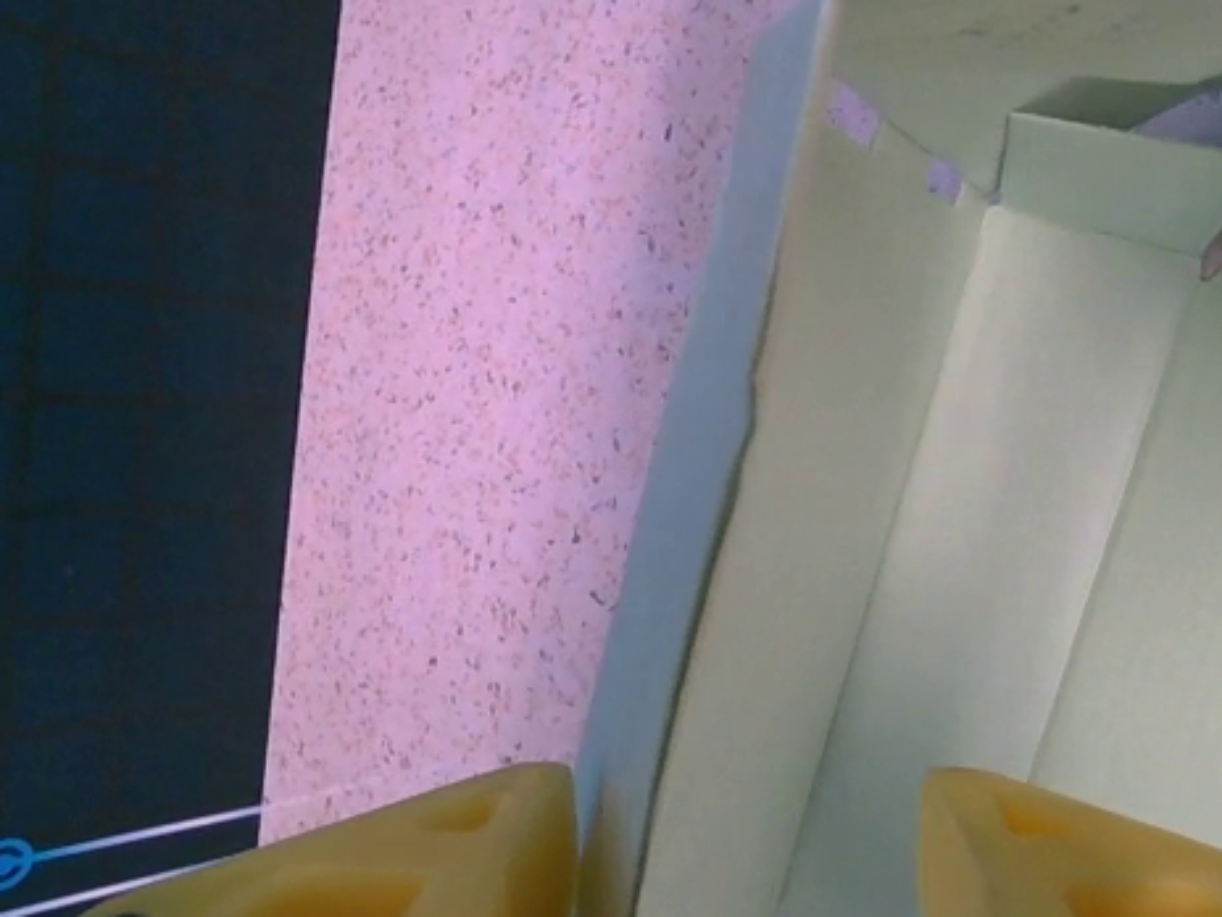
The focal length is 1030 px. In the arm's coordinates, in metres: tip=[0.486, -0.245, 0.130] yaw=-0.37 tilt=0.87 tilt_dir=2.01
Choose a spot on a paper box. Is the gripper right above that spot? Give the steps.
Paper box: at (1023, 499)
Spot straight below the gripper: (746, 820)
Error right in the image ≈ -0.024 m, after correcting for the viewing angle (in raw pixels, the point is right of the landing spot)
Error up in the image ≈ 0.032 m
Image right, in the arm's axes = (cos(yaw), sin(yaw)) = (cos(-0.37), sin(-0.37)) = (0.932, -0.362)
Image up, in the arm's axes = (-sin(yaw), cos(yaw)) = (0.362, 0.932)
Move = error right · image right + error up · image up = -0.024 · (0.932, -0.362) + 0.032 · (0.362, 0.932) = (-0.011, 0.039) m
Goal = tip + move = (0.486, -0.245) + (-0.011, 0.039) = (0.475, -0.206) m
Distance to move = √((-0.011)² + 0.039²) = 0.041 m
Lined up (within 0.02 m)? 0.041 ≥ 0.02, so no
